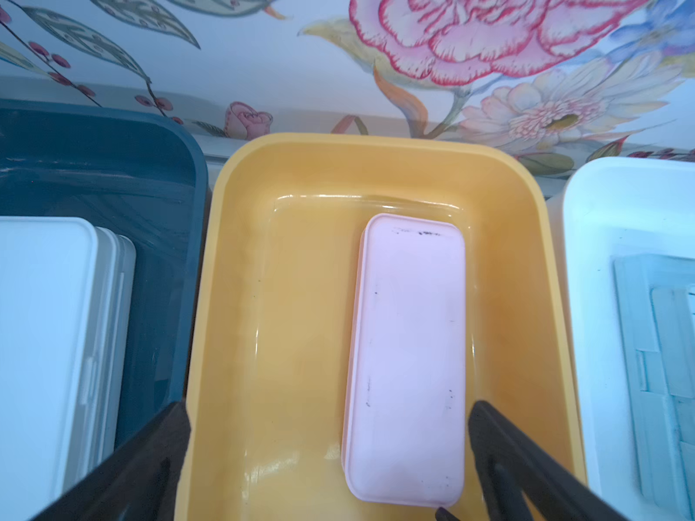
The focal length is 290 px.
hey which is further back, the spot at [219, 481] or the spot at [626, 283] the spot at [626, 283]
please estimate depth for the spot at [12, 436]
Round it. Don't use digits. sixteen centimetres
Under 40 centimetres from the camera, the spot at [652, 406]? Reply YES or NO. YES
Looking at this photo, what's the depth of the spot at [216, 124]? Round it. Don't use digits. twenty-eight centimetres
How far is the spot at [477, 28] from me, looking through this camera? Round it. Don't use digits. eighteen centimetres
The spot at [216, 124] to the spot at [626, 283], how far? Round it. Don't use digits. forty-two centimetres
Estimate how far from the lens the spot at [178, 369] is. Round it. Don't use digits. eighteen centimetres
